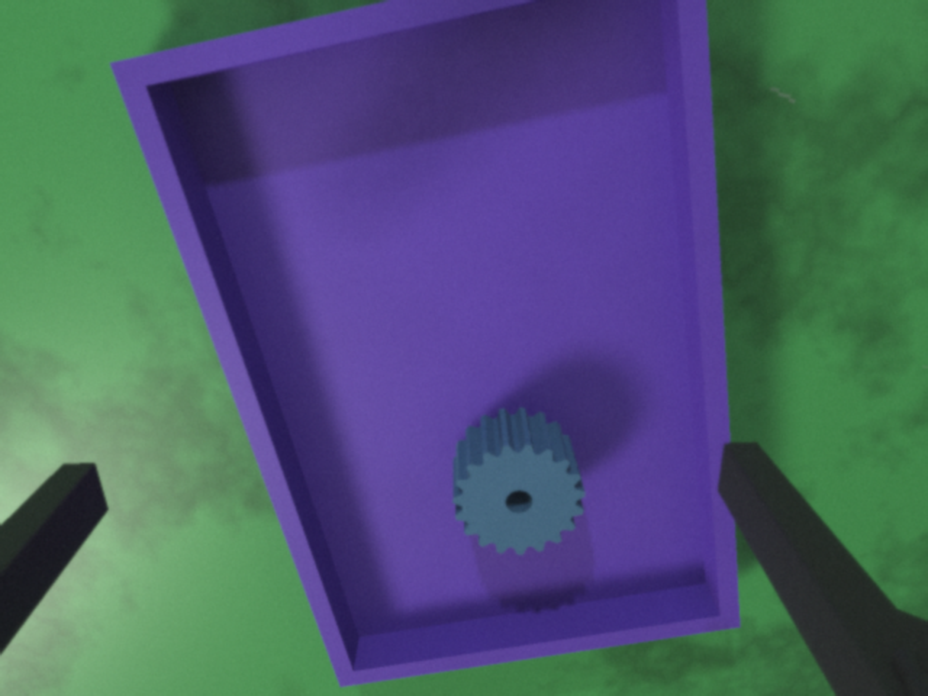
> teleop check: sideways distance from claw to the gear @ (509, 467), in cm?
It's 1.9 centimetres right.
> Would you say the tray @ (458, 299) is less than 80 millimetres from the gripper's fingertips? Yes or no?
yes
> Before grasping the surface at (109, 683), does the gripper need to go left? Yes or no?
yes
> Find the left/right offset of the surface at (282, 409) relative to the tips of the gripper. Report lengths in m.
About 0.033 metres left, I think.
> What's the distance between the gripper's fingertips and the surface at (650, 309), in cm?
6.9 centimetres.
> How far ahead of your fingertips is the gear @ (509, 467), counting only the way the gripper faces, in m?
0.030 metres forward.
